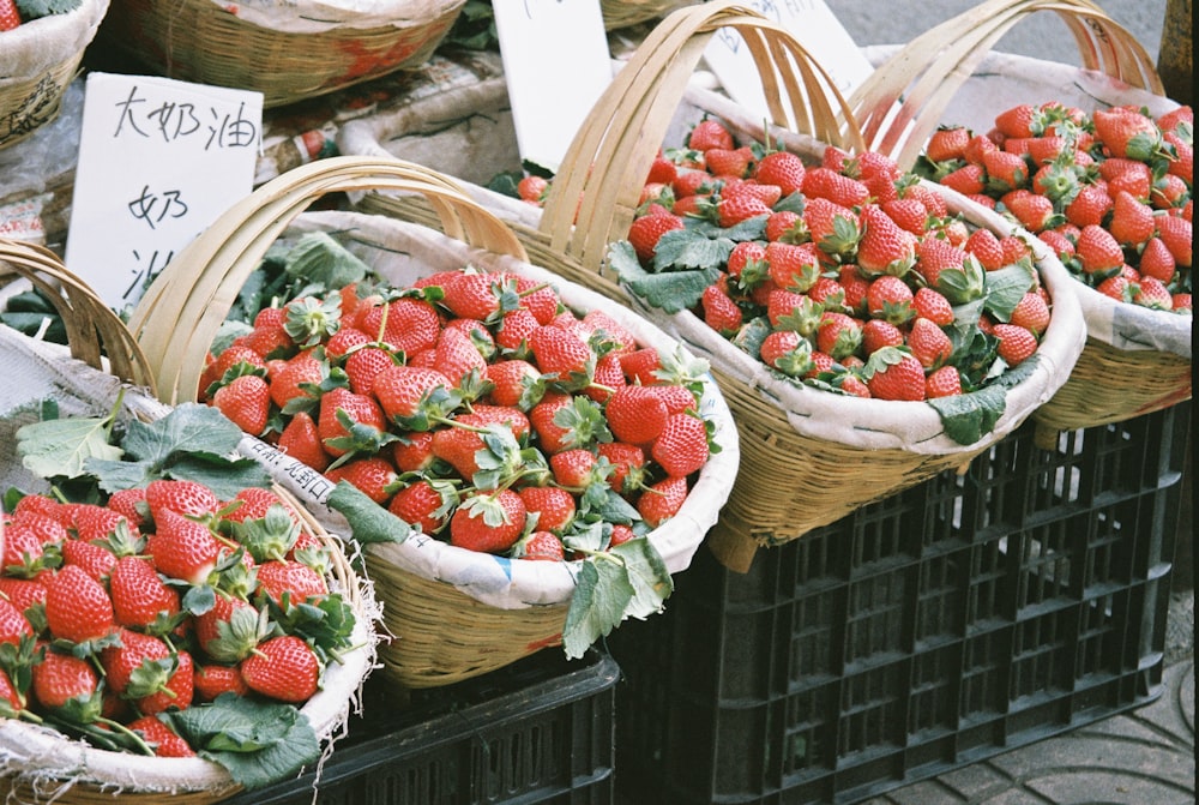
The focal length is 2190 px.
> What width must the gripper clear to close on the ripe strawberry at pixel column 283, row 670?
The width across the ripe strawberry at pixel column 283, row 670 works out to 0.1 feet.
> I'm curious how wide the small label tag at pixel column 155, row 174 is.
In reality, the small label tag at pixel column 155, row 174 is 0.3 feet wide.
> From the camera's point of view, which is nearer: the white fabric liner at pixel column 471, row 565 or the small label tag at pixel column 155, row 174?
From the camera's viewpoint, the closer of the white fabric liner at pixel column 471, row 565 and the small label tag at pixel column 155, row 174 is the white fabric liner.
> What would a ruler say the pile of strawberries at pixel column 474, row 408 is, lengthwise?
Along its longest axis, the pile of strawberries at pixel column 474, row 408 measures 0.9 feet.
